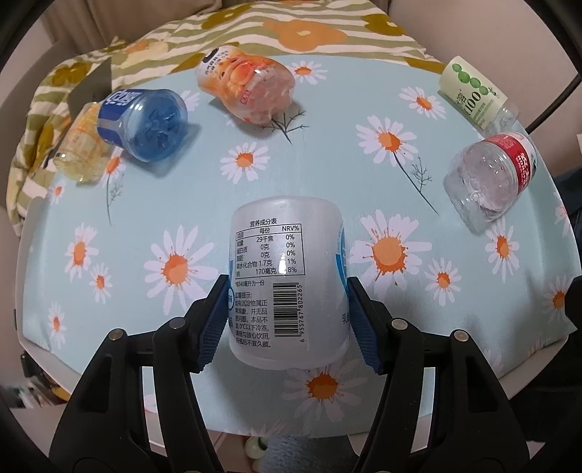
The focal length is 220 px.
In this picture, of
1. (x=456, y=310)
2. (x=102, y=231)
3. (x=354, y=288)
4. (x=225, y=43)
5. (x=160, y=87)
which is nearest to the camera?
(x=354, y=288)

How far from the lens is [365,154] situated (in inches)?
6.89

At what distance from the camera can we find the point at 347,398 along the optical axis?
0.363 ft

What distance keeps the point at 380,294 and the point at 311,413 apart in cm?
9.5

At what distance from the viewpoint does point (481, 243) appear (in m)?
0.14

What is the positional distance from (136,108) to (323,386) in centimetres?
24.4

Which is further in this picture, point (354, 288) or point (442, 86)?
point (442, 86)

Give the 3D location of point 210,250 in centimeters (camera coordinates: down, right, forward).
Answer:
(2.0, -5.6, 15.1)

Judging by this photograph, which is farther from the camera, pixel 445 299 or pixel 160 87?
pixel 160 87

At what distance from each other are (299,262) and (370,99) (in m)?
0.20

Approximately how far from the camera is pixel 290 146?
17.9 cm

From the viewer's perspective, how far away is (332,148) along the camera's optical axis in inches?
6.97

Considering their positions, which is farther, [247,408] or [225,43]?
[225,43]

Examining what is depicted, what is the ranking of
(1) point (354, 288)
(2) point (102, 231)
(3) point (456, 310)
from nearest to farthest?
(1) point (354, 288) → (3) point (456, 310) → (2) point (102, 231)

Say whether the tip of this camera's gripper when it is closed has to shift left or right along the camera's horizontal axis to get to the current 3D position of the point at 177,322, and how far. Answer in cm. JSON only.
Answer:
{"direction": "left", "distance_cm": 4.4}

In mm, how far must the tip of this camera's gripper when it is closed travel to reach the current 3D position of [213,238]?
64

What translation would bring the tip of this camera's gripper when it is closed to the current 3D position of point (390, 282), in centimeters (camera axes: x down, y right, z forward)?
(0.6, 6.9, 0.8)

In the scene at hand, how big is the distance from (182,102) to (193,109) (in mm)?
42

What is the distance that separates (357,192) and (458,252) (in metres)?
0.10

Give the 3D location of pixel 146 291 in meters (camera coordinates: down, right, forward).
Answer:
(0.053, -0.110, 0.141)

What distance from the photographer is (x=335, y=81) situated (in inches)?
8.28

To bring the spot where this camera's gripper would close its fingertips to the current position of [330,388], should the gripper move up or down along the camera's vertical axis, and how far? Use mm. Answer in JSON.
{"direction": "down", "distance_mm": 73}

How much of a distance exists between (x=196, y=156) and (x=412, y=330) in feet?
0.65

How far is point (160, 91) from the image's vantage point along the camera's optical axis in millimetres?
141

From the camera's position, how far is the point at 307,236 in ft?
0.31

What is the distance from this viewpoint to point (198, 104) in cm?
20.5

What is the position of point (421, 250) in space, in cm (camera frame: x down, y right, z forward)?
(2.1, 9.8, 14.5)
